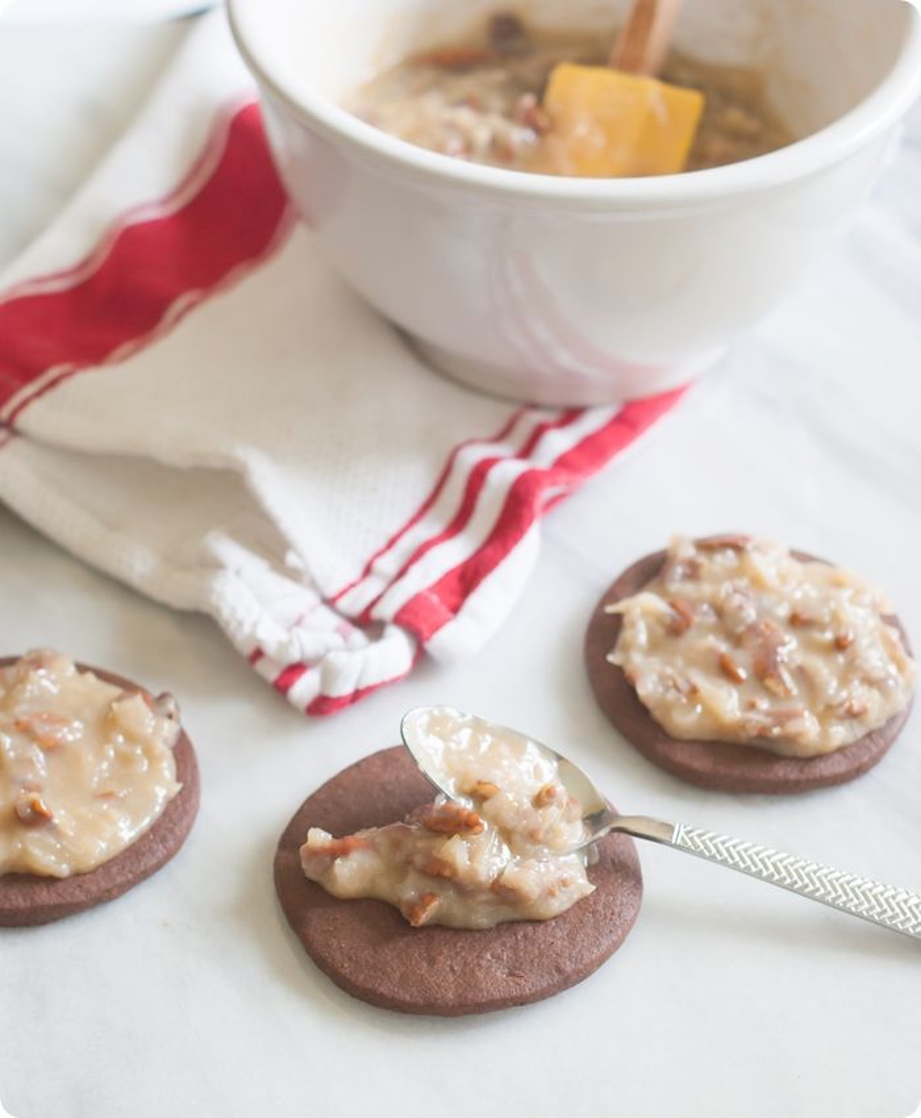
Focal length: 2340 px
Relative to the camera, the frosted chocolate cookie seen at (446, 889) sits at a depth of 47.1 centimetres.
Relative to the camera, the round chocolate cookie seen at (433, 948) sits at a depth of 47.0 centimetres.
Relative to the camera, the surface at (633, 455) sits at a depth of 57.7 centimetres.
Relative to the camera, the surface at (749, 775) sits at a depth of 49.9 centimetres.
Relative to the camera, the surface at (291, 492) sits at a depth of 54.6 centimetres.
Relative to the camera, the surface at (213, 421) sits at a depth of 56.2 centimetres.
